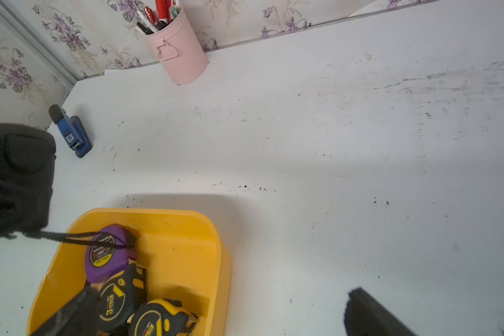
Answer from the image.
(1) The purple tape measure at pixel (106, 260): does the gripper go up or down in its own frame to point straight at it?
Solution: Down
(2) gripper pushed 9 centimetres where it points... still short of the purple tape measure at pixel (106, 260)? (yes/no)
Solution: Yes
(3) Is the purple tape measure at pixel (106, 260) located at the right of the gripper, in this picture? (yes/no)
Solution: No
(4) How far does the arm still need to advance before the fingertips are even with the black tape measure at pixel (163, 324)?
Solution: 10.3 centimetres
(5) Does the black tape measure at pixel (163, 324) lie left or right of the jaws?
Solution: Left
